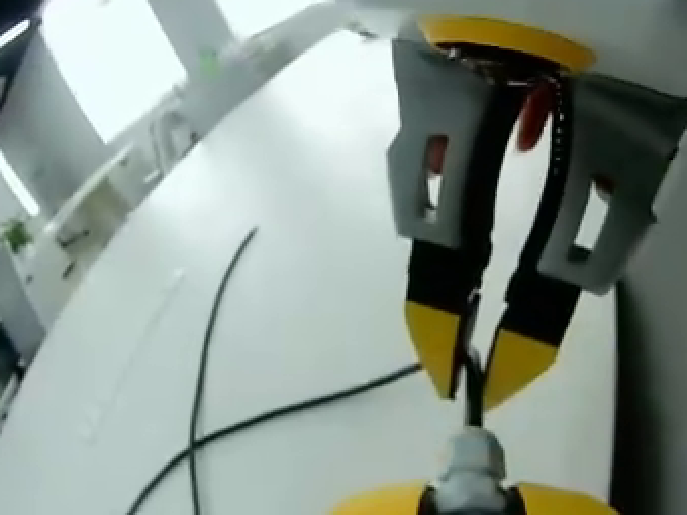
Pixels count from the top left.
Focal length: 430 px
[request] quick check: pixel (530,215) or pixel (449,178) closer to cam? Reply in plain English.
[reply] It looks like pixel (449,178) is nearer.
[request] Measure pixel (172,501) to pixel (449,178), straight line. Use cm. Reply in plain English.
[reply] The distance is about 35.7 centimeters.
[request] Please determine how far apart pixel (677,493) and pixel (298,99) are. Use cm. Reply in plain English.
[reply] About 116.6 centimeters apart.
